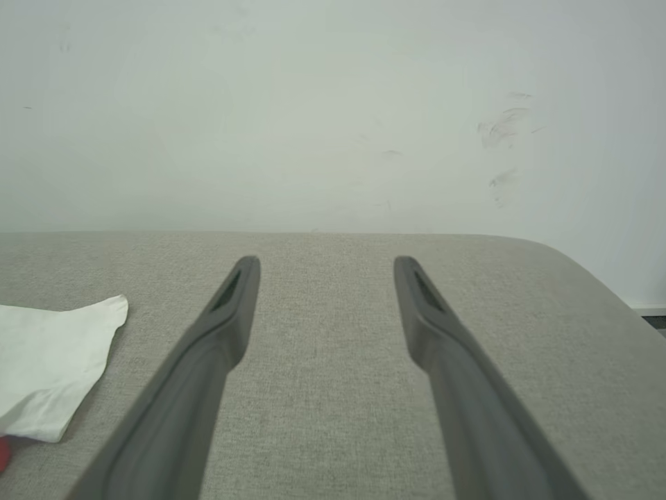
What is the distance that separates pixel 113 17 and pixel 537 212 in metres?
0.818

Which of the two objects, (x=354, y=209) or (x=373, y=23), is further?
(x=354, y=209)

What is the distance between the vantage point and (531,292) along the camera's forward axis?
35.2cm

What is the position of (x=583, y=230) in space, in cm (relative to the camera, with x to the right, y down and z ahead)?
(50.6, -4.0, 68.2)

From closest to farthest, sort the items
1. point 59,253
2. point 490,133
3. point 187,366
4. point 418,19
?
point 187,366 → point 59,253 → point 418,19 → point 490,133

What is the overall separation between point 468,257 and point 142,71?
1.917 feet

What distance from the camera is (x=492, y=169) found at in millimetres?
622

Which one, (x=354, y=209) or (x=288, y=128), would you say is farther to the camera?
(x=354, y=209)

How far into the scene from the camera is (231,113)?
573 millimetres

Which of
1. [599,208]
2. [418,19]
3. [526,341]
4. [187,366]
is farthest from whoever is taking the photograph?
[599,208]

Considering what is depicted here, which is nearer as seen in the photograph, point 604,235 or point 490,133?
point 490,133

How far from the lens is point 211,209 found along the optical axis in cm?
65.5

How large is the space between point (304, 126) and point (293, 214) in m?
0.168

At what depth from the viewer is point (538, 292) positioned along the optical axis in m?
0.350

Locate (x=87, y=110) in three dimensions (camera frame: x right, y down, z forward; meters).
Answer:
(-0.432, -0.246, 0.567)

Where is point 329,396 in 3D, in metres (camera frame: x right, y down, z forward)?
(-0.002, 0.100, 0.233)

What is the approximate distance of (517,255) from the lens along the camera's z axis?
0.424m

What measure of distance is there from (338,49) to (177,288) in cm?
44.1

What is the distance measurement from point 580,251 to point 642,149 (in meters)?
0.216

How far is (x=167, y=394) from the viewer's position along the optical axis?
0.208 feet

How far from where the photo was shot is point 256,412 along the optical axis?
0.220 meters

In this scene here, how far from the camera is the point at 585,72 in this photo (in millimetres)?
548

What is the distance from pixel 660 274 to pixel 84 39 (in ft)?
4.007
